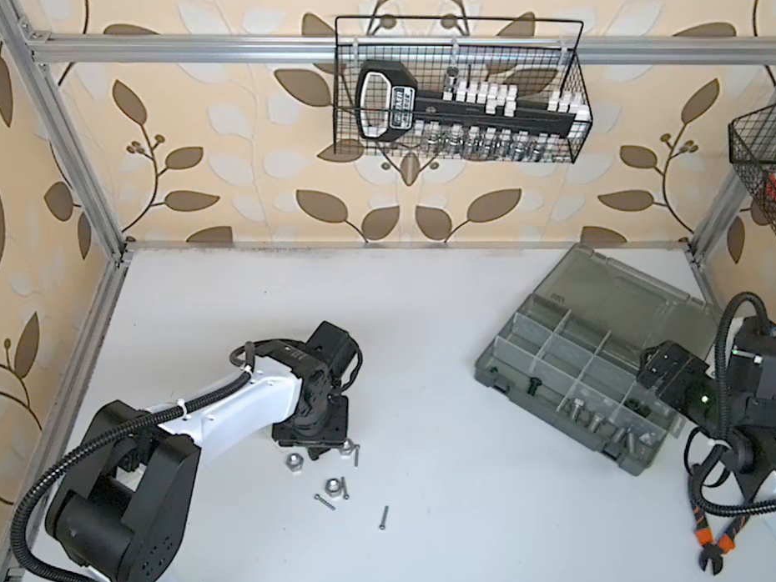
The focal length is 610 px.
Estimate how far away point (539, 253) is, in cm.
122.4
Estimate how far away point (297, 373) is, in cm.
64.4
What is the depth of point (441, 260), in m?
1.22
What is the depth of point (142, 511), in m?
0.47
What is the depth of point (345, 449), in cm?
94.6
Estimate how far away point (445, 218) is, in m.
1.22
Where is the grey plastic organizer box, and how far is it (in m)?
(586, 333), 1.065 m
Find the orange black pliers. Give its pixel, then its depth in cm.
(713, 549), 84.4 cm
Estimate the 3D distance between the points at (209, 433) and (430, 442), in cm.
51.9
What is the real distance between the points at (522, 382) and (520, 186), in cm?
37.9
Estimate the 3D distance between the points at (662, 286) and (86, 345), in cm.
108.1
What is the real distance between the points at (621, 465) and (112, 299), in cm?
93.6
